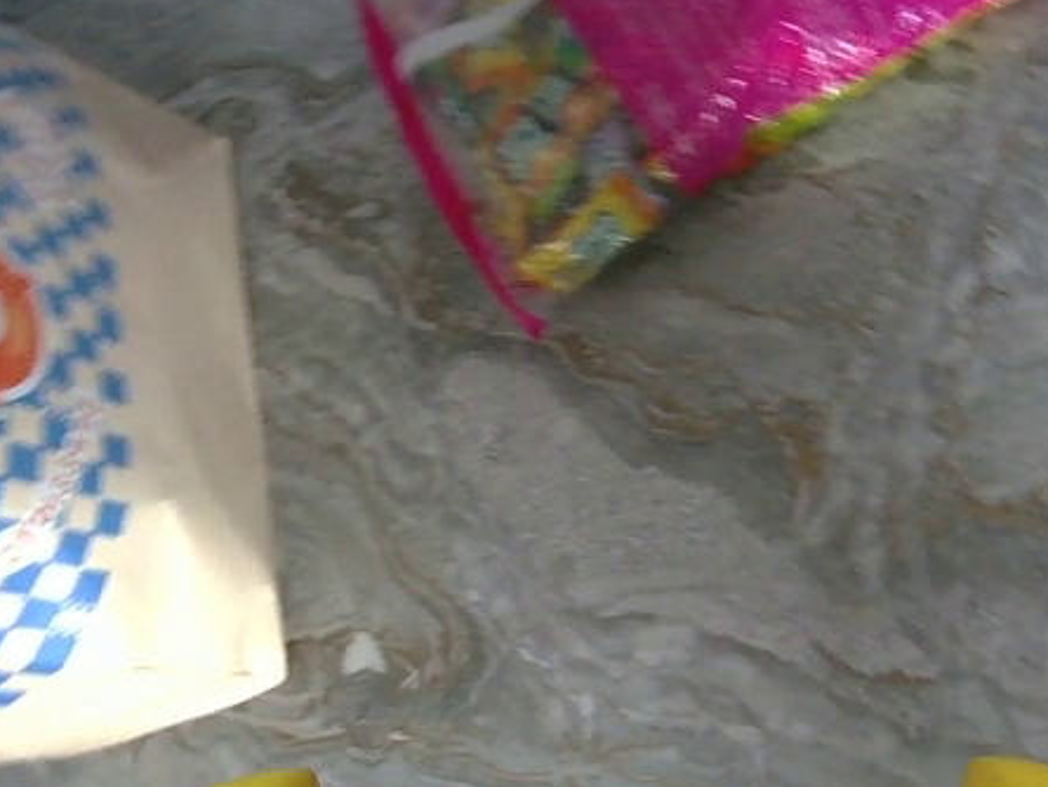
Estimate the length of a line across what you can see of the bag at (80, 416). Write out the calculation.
Actual span ≈ 28.2 cm
Endpoints: (80, 67), (80, 750)
Span in the image = 750 − 67 = 683 px
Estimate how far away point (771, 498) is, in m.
0.325
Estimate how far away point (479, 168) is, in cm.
34.8
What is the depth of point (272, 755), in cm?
38.8
